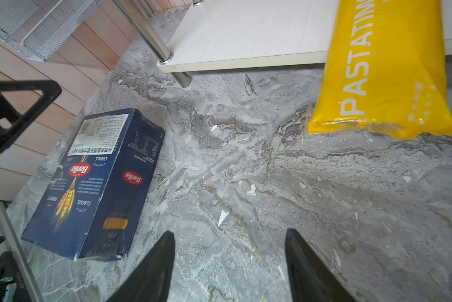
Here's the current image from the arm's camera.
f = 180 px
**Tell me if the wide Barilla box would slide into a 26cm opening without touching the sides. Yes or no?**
Yes.

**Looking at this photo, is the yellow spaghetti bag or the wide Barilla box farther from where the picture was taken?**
The wide Barilla box.

